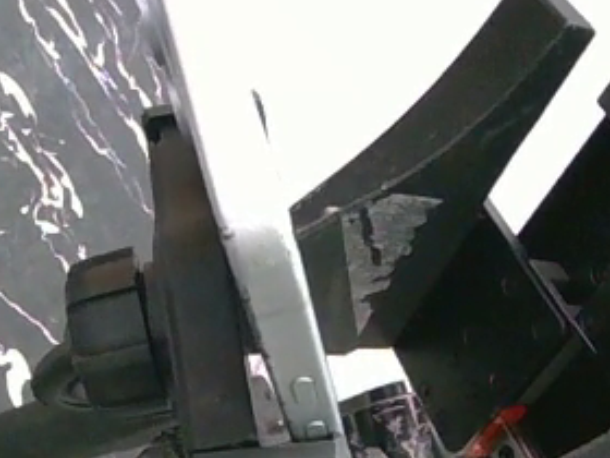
What's the depth to the surface at 18,77? Roughly is fine.

Looks like 19 in.

From this vantage point, how far off is the surface at 136,334? Roughly is fine.

Somewhere near 7 in.

Please report the distance between the lens and the surface at 107,179. Roughly is fine.

Depth: 21 in.

The surface at 107,179 from the surface at 497,51, distance? Roughly is fine.

13 in or so.

distance the surface at 369,227 and the surface at 136,334
Roughly is fine.

Around 3 in, point to point.

